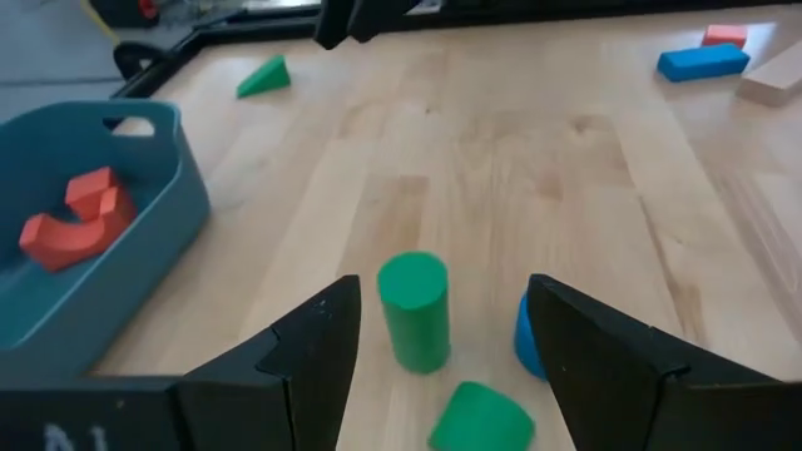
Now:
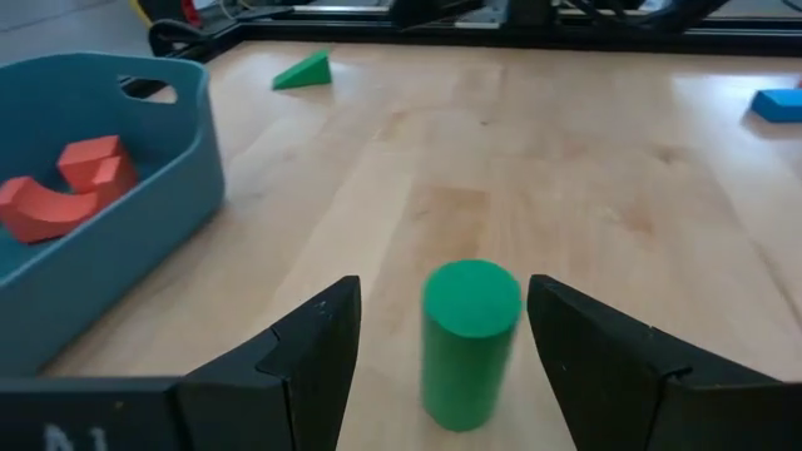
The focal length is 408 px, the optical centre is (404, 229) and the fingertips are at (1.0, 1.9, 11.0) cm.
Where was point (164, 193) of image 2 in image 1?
[160, 219]
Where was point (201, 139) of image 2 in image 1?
[181, 170]
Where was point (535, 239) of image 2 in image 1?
[467, 214]
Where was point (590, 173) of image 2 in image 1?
[515, 149]
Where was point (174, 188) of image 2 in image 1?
[167, 213]
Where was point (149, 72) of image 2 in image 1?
[127, 112]
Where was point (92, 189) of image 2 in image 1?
[97, 217]
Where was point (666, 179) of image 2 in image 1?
[577, 148]
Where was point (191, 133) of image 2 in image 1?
[173, 165]
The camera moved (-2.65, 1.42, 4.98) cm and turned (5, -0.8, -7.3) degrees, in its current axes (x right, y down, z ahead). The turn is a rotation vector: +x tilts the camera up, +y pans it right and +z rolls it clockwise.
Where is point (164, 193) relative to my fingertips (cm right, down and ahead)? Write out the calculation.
In image 1: (160, 219)
Lens distortion: small
Corrected for the turn = (160, 219) rotated by (-5, 0.8, 7.3) degrees = (169, 224)
Parallax in y = 224 - 193 = 31 px
Pixels from centre = 224 - 229 = -5 px
Depth = (focal length · move down - pixels from centre · move ahead) / parallax = (408 · 1.42 - (-5) · 4.98) / 31 = (579.36 - (-24.9)) / 31 = 604.26 / 31 = 19.5 cm
Right of the camera = (x - centre x) · depth / focal length = (164 - 404) · 19.5 / 408 = -11.5 cm
Down from the camera = (y - centre y) · depth / focal length = (193 - 229) · 19.5 / 408 = -1.7 cm
From the fingertips = (right, down, depth) - fingertips = (-11.5, -1.7, 19.5) - (1.0, 1.9, 11.0) = (-12.5, -3.6, 8.5) cm
Is that point where the fingertips would close? no
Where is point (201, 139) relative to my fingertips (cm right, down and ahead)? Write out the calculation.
In image 1: (181, 170)
Lens distortion: small
Corrected for the turn = (181, 170) rotated by (-5, 0.8, 7.3) degrees = (198, 179)
Parallax in y = 179 - 139 = 40 px
Pixels from centre = 179 - 229 = -50 px
Depth = (focal length · move down - pixels from centre · move ahead) / parallax = (408 · 1.42 - (-50) · 4.98) / 40 = (579.36 - (-249)) / 40 = 828.36 / 40 = 20.7 cm
Right of the camera = (x - centre x) · depth / focal length = (201 - 404) · 20.7 / 408 = -10.3 cm
Down from the camera = (y - centre y) · depth / focal length = (139 - 229) · 20.7 / 408 = -4.6 cm
From the fingertips = (right, down, depth) - fingertips = (-10.3, -4.6, 20.7) - (1.0, 1.9, 11.0) = (-11.3, -6.5, 9.7) cm
Is that point where the fingertips would close? no
